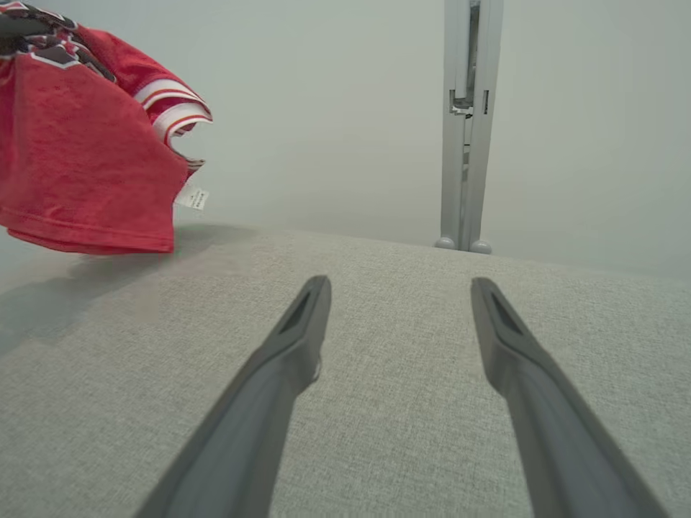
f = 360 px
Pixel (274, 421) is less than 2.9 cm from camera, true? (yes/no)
no

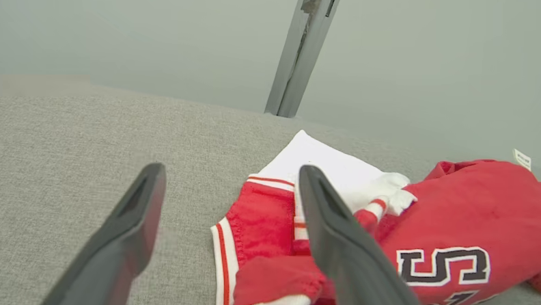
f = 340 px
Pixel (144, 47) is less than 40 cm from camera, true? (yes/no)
no

